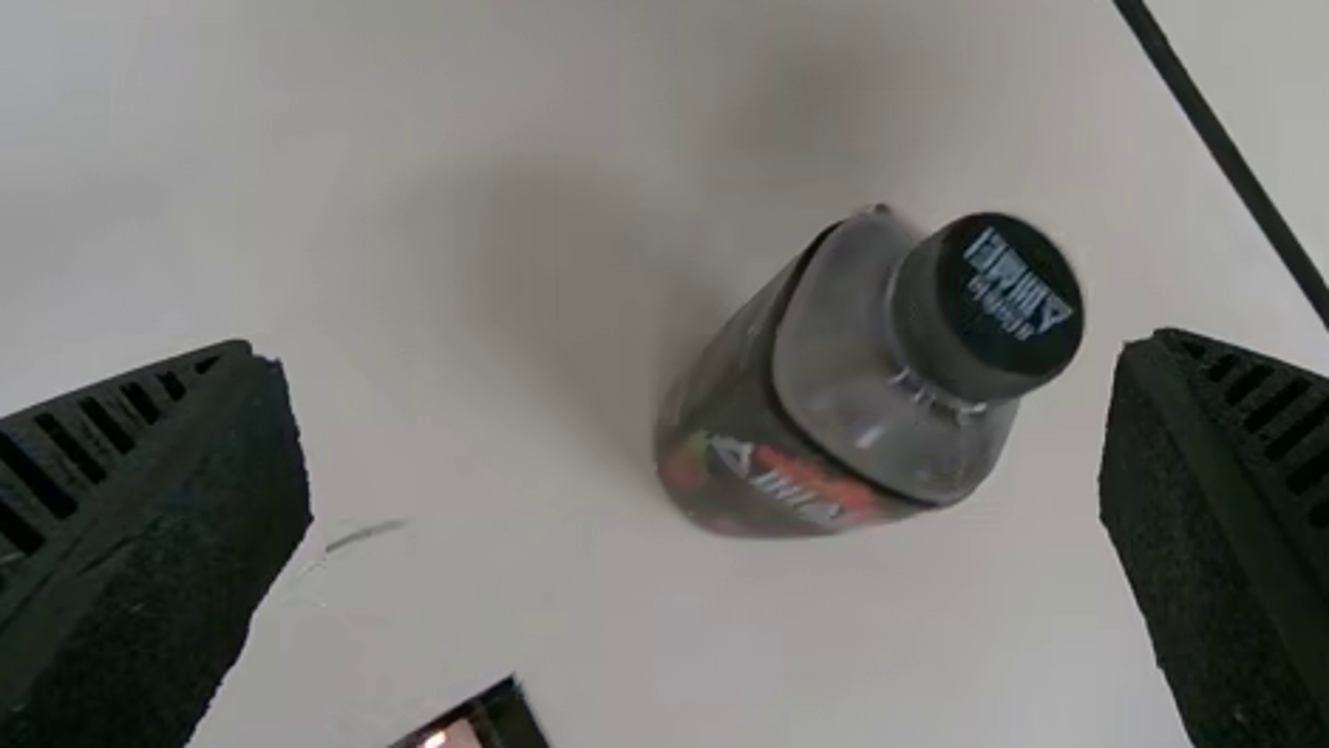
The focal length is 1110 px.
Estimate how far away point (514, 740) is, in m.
0.317
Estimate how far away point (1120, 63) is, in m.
0.507
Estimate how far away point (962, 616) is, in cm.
38.5
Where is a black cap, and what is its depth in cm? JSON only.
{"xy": [984, 296], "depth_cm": 22.0}
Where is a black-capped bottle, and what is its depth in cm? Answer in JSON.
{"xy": [851, 403], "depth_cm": 25.1}
